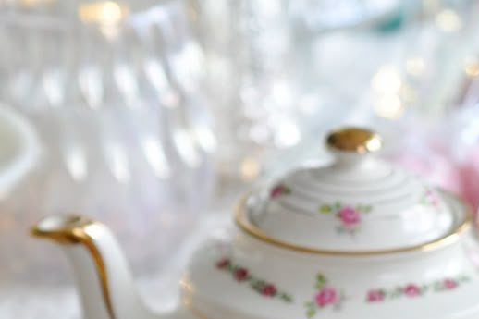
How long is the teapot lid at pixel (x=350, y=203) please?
approx. 8.8 cm
